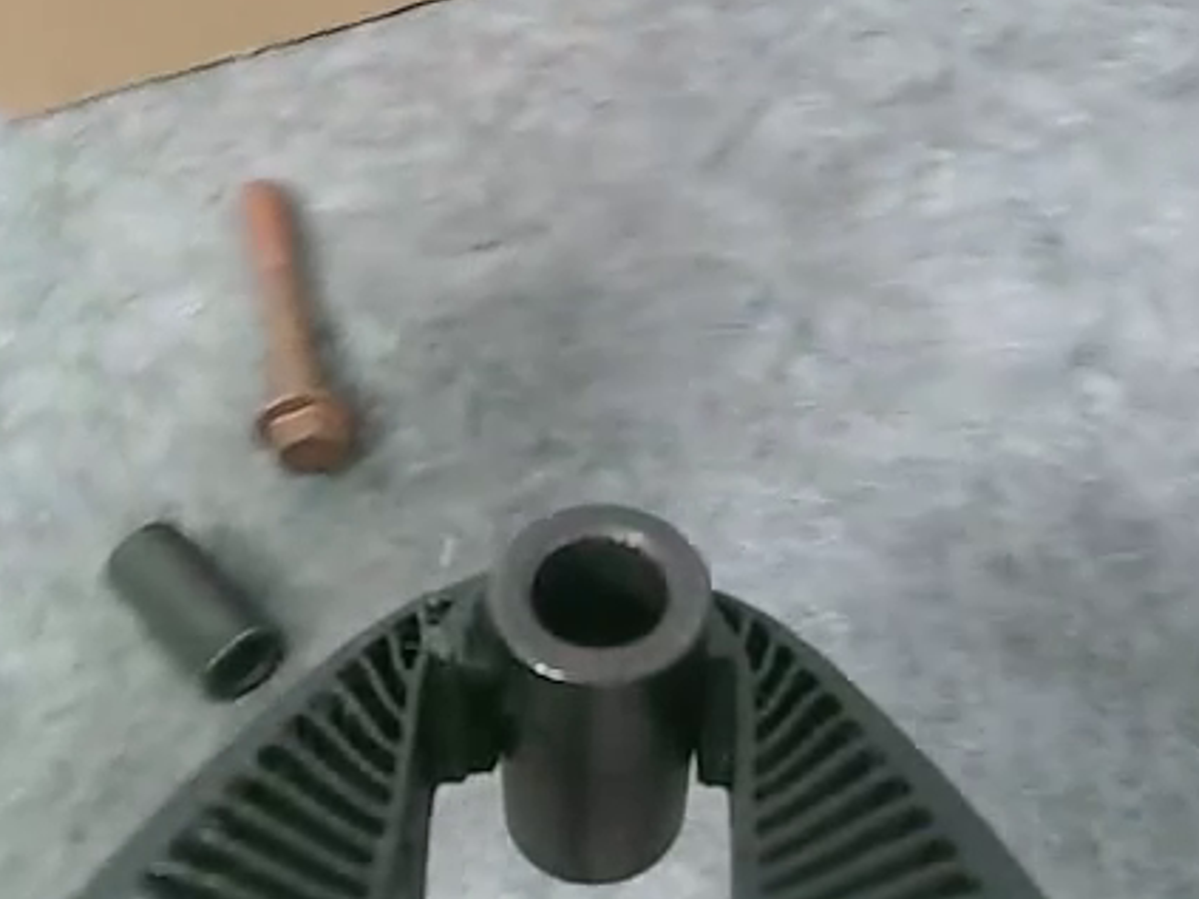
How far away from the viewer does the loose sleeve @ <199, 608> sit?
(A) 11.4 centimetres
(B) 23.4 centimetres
B
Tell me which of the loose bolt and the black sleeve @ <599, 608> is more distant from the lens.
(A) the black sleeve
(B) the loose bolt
B
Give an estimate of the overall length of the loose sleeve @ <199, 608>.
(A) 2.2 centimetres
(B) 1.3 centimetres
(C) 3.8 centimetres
C
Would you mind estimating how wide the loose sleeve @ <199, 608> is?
1.8 centimetres
